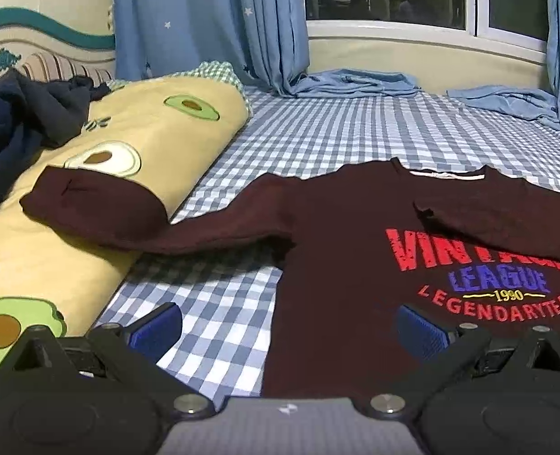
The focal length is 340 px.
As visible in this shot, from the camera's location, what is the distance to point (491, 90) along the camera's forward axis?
3.681 feet

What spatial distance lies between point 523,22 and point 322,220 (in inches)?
59.65

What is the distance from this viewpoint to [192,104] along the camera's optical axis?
705 mm

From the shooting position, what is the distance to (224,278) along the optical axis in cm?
40.6

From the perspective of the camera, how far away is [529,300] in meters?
0.307

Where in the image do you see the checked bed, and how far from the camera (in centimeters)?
[331, 137], 81.1 centimeters

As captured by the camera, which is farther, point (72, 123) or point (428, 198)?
point (72, 123)

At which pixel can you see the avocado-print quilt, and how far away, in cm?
(59, 237), 35.3 cm

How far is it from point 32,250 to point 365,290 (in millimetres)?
396

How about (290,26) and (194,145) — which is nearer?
(194,145)

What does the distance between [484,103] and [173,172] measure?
47.46 inches

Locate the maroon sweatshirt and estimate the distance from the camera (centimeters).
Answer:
(358, 273), 37.7 centimeters

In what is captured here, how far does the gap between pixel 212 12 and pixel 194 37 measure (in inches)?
6.52

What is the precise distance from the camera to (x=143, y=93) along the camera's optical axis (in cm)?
70.5

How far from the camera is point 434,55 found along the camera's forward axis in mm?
1198

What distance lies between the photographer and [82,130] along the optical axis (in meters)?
0.633

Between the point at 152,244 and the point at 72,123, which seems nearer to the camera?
the point at 152,244

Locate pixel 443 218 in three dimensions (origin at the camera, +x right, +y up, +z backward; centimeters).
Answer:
(23.9, 1.3, -45.3)

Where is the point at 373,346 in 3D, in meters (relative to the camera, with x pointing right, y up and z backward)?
(0.081, -0.104, -0.273)

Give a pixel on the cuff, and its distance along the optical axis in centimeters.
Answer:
(45, 201), 37.1 centimeters

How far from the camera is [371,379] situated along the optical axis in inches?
9.86
